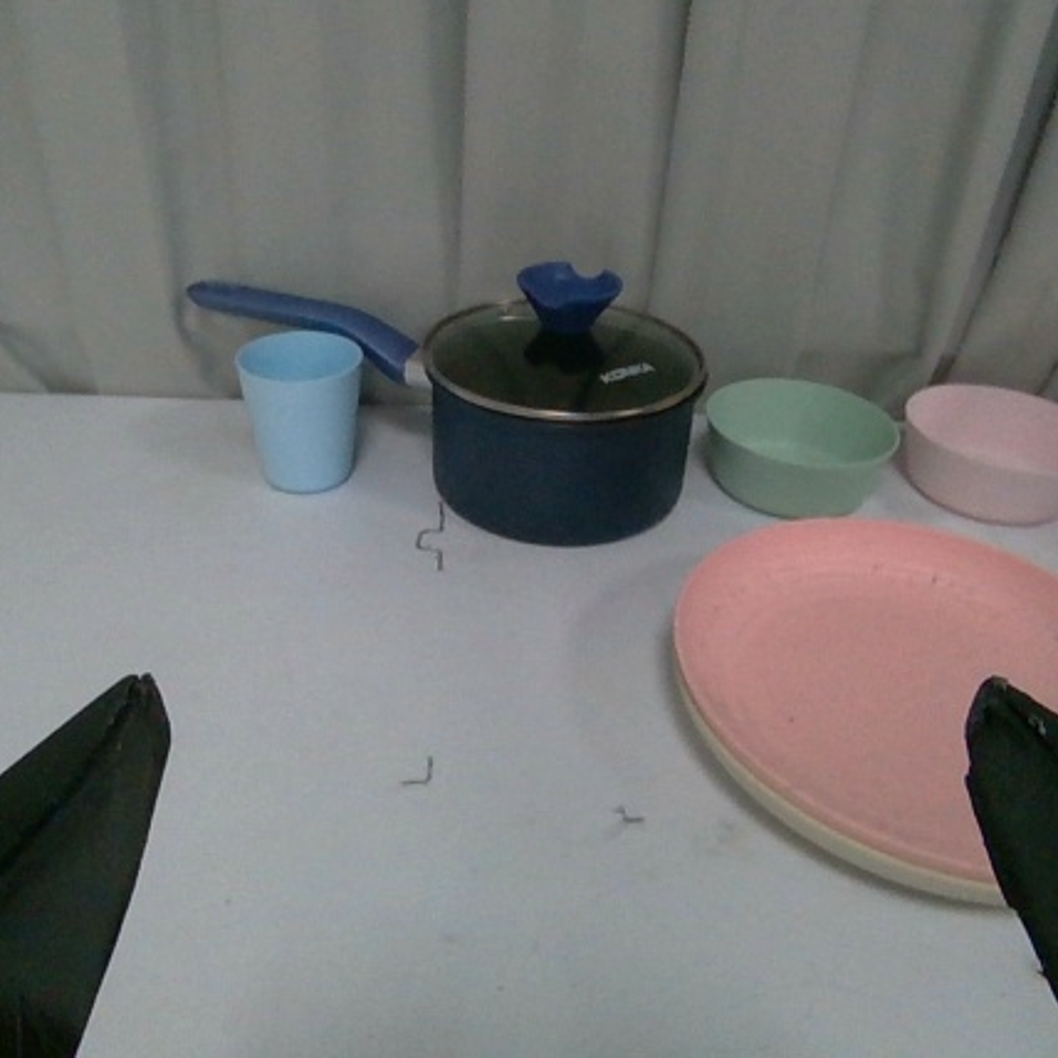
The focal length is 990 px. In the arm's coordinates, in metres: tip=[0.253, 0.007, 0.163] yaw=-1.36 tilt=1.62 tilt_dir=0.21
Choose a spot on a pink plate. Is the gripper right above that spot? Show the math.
Pink plate: at (940, 673)
Where the gripper would land: below the image
Error right in the image ≈ 0.232 m
Error up in the image ≈ 0.295 m
Image right, in the arm's axes = (cos(yaw), sin(yaw)) = (cos(-1.36), sin(-1.36)) = (0.209, -0.978)
Image up, in the arm's axes = (-sin(yaw), cos(yaw)) = (0.978, 0.209)
Move = error right × image right + error up × image up = 0.232 × (0.209, -0.978) + 0.295 × (0.978, 0.209) = (0.337, -0.165) m
Goal = tip + move = (0.253, 0.007) + (0.337, -0.165) = (0.590, -0.158) m
Length of the move = √(0.337² + (-0.165)²) = 0.375 m
Lined up (within 0.02 m)? 0.375 ≥ 0.02, so no
